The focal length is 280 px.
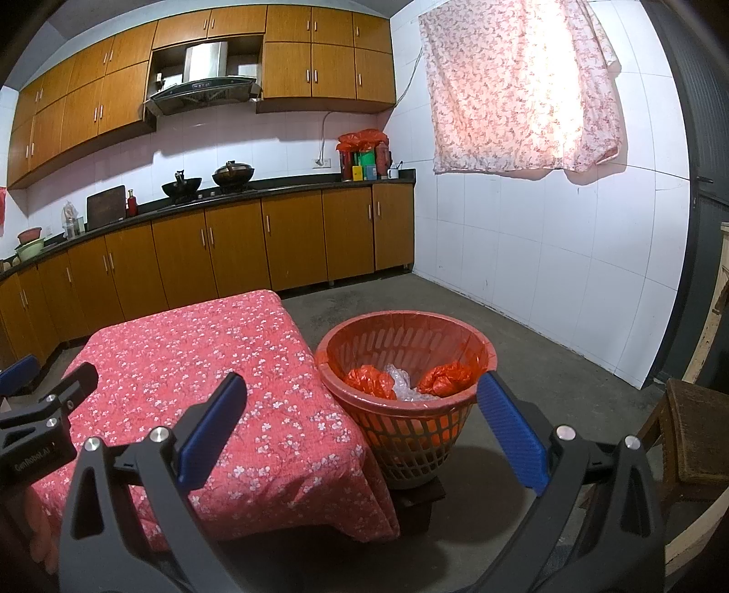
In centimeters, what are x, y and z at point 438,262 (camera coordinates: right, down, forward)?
(54.9, -26.0, 200.2)

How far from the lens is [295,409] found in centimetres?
30.3

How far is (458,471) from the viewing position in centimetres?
63.4

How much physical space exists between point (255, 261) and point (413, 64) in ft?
6.321

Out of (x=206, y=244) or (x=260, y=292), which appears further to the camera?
(x=206, y=244)

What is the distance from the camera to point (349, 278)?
2.231 m

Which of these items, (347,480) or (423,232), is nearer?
(347,480)

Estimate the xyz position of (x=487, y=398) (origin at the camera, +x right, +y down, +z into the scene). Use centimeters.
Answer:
(5.1, 4.2, 10.3)

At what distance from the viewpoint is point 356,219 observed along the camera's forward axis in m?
1.950

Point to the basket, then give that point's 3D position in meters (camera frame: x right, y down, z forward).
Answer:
(406,365), at (0.088, 0.139, 0.560)

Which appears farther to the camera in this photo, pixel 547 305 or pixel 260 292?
pixel 547 305

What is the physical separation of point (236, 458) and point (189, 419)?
0.213m

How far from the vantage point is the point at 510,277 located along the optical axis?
4.671 feet

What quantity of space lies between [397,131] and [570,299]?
185.5 centimetres

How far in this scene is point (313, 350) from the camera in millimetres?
1312

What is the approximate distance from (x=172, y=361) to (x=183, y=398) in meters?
0.118

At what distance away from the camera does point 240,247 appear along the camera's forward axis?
1659mm

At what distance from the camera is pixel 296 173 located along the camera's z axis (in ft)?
7.055
